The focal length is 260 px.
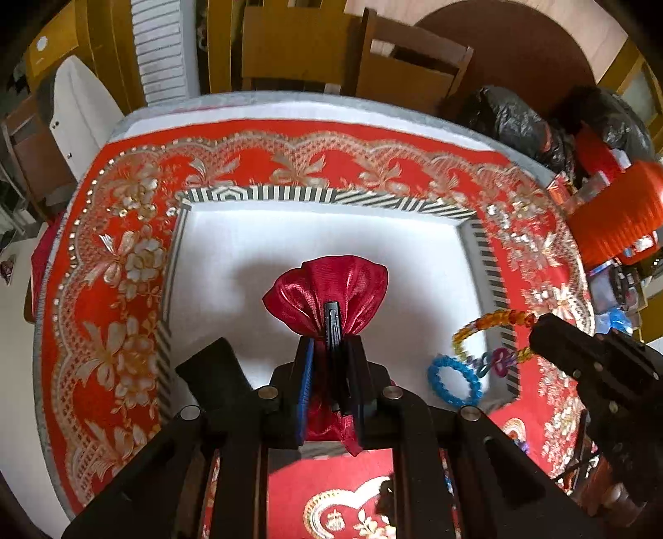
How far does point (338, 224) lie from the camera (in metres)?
0.263

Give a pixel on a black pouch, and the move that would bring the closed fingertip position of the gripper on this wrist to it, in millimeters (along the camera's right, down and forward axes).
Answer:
(220, 373), offset (-82, 35, 35)

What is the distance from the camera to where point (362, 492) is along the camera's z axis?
0.551ft

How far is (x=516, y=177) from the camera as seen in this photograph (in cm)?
38.0

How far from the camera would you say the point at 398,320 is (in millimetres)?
236

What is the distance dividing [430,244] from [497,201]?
212 mm

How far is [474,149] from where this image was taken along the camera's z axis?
0.414 meters

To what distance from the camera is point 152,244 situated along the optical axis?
0.709 ft

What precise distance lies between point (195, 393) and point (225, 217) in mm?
171

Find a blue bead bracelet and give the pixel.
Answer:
(453,381)

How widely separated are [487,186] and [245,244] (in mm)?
404

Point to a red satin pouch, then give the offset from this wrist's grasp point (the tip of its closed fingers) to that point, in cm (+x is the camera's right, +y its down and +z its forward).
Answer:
[327,285], offset (-0.2, -3.1, -0.9)

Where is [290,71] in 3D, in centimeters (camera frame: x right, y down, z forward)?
(-13.3, -66.5, 61.2)

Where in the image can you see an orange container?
(617,219)

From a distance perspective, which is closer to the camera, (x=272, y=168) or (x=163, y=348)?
(x=163, y=348)

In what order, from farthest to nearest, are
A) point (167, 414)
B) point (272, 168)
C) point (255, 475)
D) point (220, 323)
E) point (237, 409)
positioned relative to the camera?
point (272, 168), point (220, 323), point (167, 414), point (237, 409), point (255, 475)

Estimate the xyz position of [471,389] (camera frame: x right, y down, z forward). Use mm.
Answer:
(147, 117, 220)

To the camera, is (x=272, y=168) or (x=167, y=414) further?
(x=272, y=168)

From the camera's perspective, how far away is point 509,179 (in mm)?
387

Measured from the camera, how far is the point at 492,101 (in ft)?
1.653

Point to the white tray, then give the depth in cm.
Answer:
(257, 231), 24.1 cm

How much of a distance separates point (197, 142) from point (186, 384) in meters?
0.303
